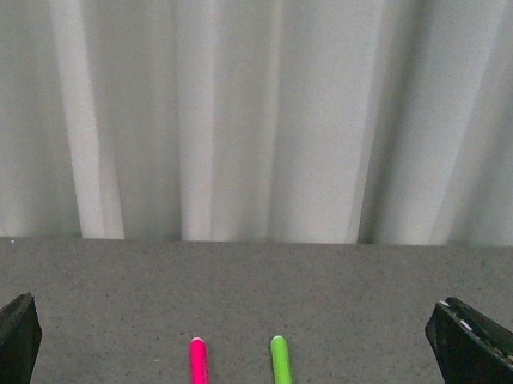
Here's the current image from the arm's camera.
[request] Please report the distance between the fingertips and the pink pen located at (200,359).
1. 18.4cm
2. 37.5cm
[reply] 2
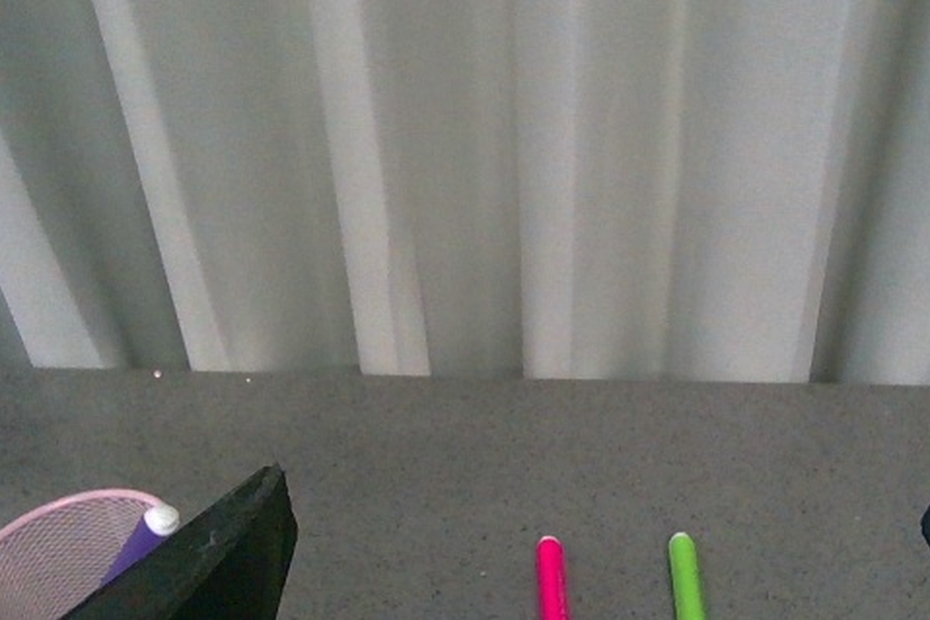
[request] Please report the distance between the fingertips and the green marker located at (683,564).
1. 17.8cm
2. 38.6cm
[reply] 2
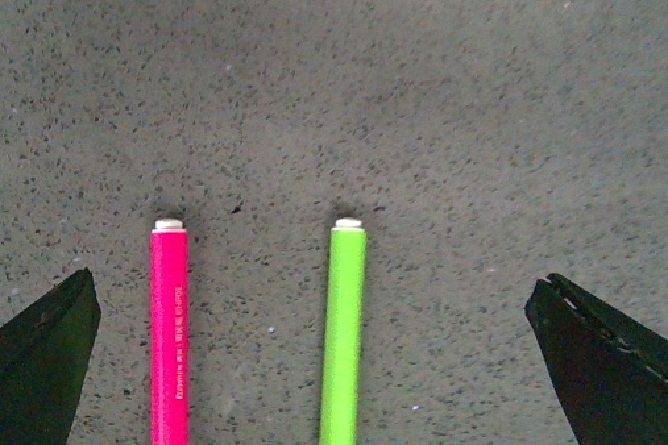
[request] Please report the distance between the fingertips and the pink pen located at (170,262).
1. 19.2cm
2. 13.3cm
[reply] 2
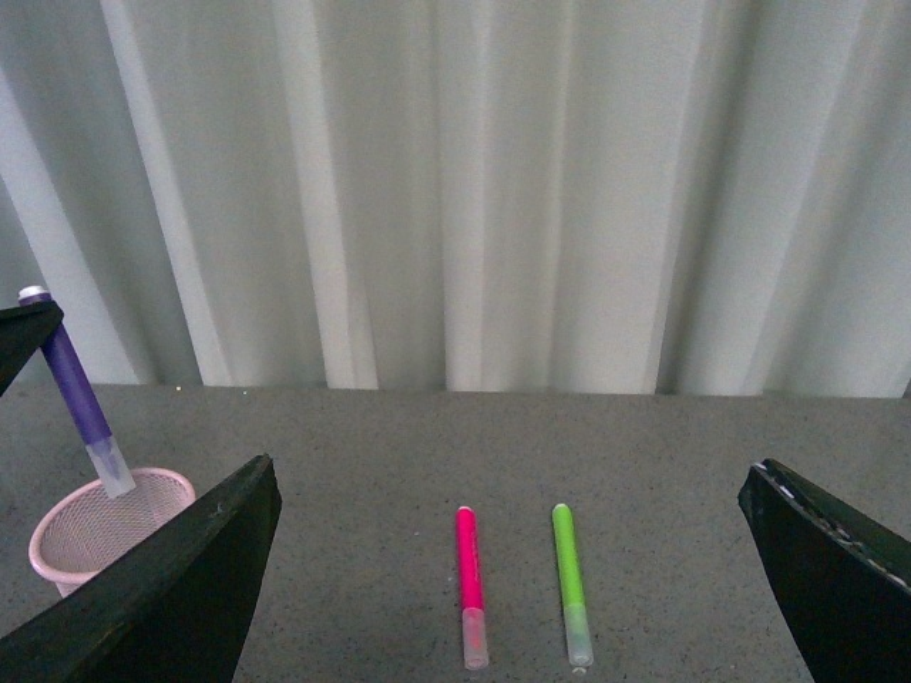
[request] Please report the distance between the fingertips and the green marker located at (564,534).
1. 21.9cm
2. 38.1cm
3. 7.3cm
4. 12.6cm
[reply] 2
